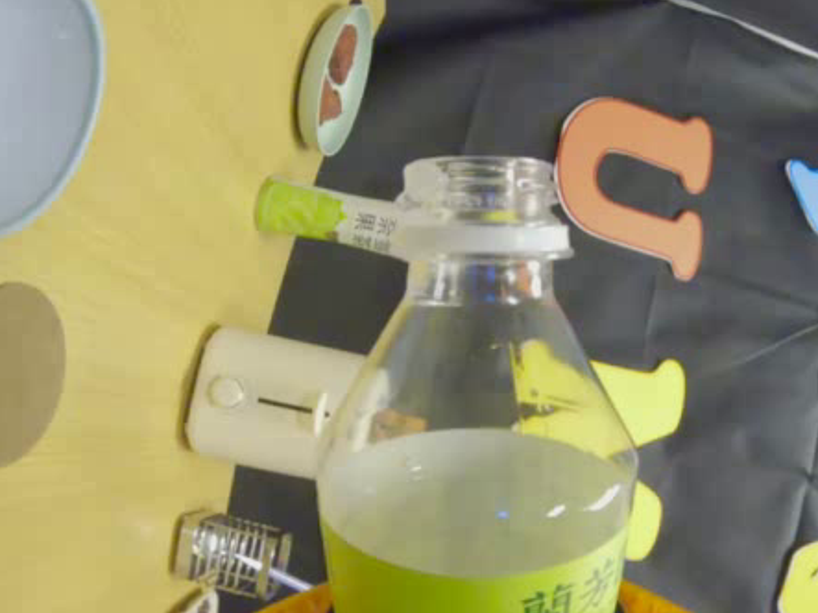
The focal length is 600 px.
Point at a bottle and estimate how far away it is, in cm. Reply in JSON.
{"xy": [477, 466], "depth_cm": 9.4}
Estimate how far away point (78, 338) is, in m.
0.367
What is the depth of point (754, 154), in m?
1.006
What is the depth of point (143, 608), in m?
0.528
